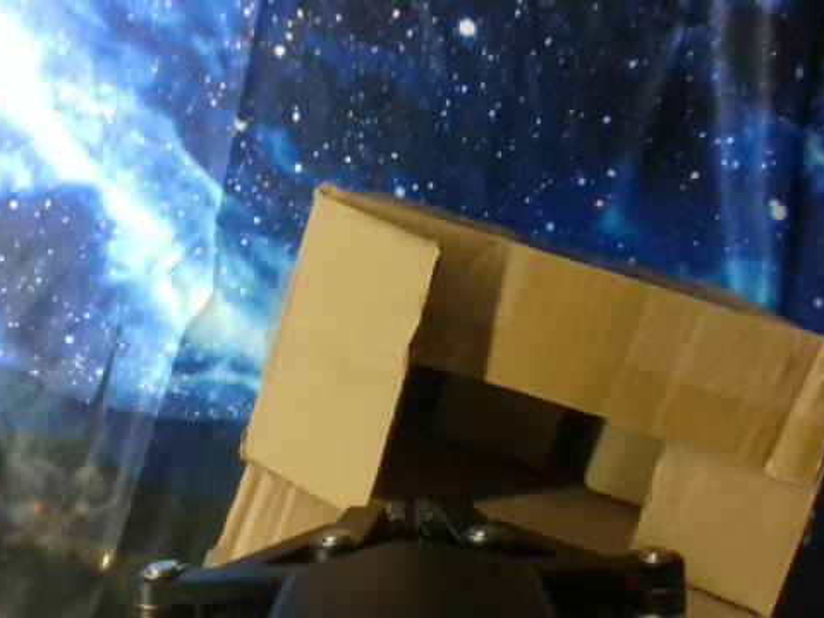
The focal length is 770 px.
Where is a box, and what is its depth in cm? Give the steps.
Location: (505, 376)
Edges: (264, 368), (805, 523)
Size in pixels = √((805 − 264)² + (523 − 368)²) = 563 px
Actual size ≈ 20.9 cm
Depth = focal length × actual size / size in pixels = 770 × 20.9 / 563 = 28.6 cm
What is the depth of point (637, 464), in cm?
36.2
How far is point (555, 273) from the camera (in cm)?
27.9
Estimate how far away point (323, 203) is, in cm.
27.5
